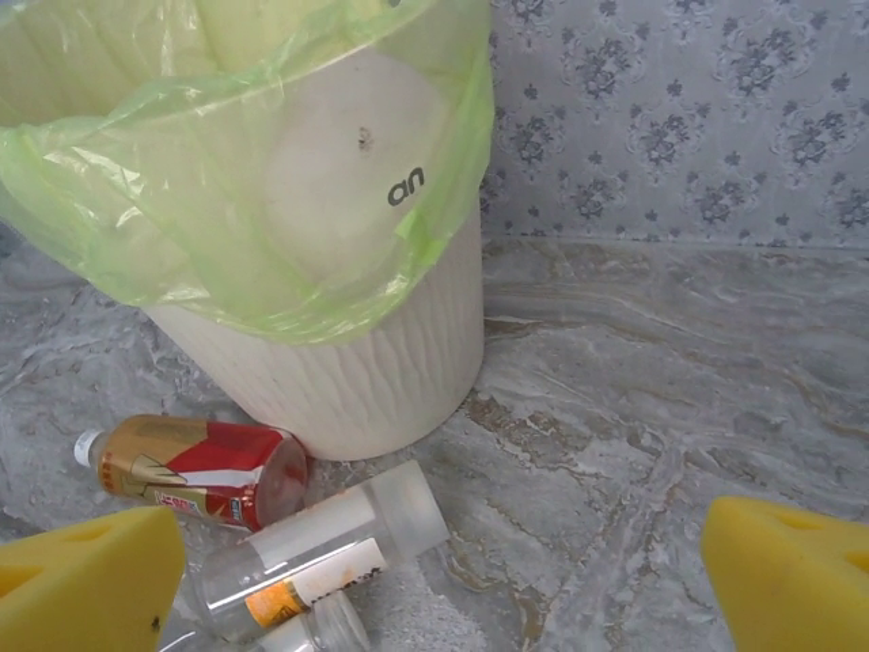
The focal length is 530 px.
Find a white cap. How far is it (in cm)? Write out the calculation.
Position in the image: (409, 505)
Edge pixels: (392, 470), (426, 548)
Size in the image = √((426 − 392)² + (548 − 470)²) = 85 px
Actual size ≈ 5.5 cm
Distance = focal length × actual size / size in the image = 530 × 5.5 / 85 = 34.3 cm
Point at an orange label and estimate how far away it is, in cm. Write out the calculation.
Position in the image: (273, 605)
Edge pixels: (251, 616), (293, 595)
Size in the image = √((293 − 251)² + (616 − 595)²) = 47 px
Actual size ≈ 2.7 cm
Distance = focal length × actual size / size in the image = 530 × 2.7 / 47 = 30.4 cm
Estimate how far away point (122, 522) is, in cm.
8.3
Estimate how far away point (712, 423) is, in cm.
39.2
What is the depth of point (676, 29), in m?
0.394
